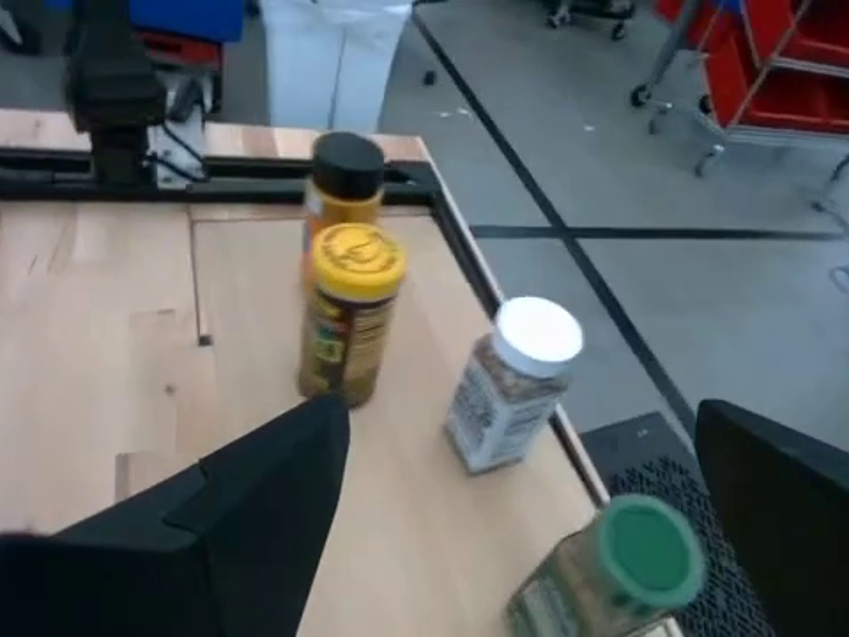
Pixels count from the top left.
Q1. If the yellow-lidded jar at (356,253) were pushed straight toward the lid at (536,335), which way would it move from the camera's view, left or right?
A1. right

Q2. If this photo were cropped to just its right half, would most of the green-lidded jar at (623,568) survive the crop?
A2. yes

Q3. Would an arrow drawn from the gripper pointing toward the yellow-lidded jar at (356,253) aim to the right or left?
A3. left

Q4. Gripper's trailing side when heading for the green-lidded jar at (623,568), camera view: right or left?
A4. left

